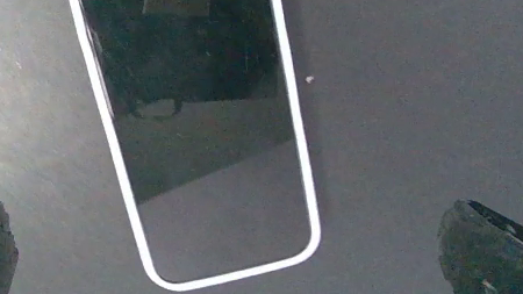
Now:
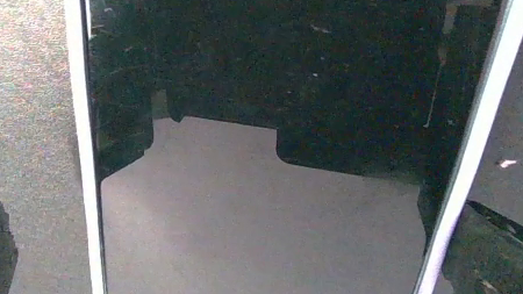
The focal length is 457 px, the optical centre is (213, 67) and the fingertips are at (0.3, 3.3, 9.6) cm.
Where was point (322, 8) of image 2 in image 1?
[199, 22]
